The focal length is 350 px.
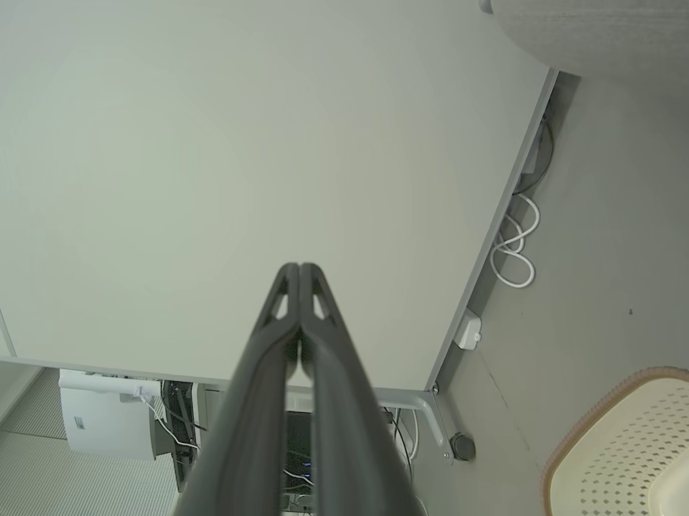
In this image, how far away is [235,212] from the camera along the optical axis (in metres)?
0.724

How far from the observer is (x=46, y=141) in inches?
23.53

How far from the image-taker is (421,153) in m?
0.711

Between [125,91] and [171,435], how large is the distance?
1.075 m

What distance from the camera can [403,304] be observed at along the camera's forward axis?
89.3 cm

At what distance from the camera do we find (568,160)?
71.5 cm

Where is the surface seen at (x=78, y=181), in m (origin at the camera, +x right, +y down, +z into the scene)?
(-0.536, -0.155, 0.645)

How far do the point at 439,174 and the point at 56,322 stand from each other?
98.2 centimetres

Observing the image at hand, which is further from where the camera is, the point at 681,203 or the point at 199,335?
the point at 199,335

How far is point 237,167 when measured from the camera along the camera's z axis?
679mm

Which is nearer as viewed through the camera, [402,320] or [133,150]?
[133,150]

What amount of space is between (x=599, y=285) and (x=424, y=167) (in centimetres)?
36.3

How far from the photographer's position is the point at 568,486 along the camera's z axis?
47.2 cm

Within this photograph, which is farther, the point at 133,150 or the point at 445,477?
the point at 445,477

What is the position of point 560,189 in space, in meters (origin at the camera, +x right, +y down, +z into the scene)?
(0.421, -0.135, 0.729)

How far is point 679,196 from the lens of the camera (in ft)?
1.666

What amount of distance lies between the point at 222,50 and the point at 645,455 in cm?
84.5
